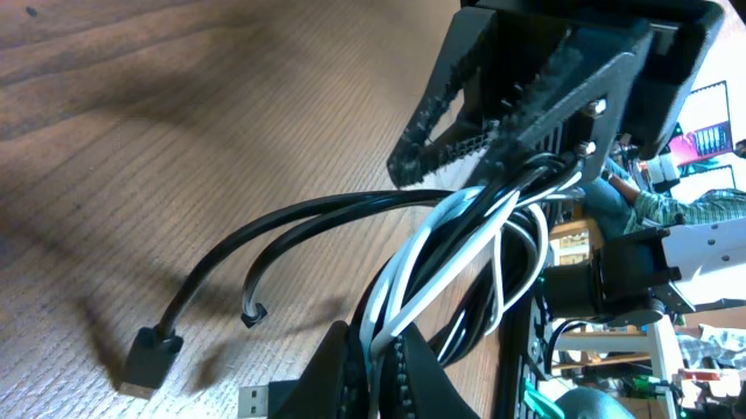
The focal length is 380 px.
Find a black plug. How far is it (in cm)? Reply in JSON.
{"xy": [154, 350], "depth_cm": 14.2}
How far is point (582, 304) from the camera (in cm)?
41.5
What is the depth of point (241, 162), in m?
0.210
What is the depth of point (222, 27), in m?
0.220
